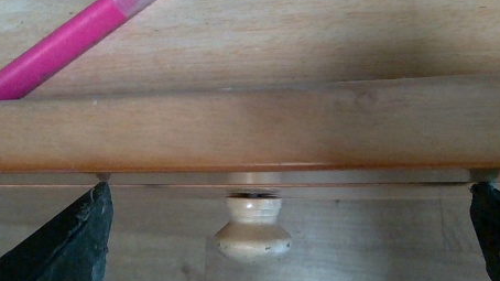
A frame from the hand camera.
[INFO] distance, fingertips to the pink barrel: 6.1 inches.
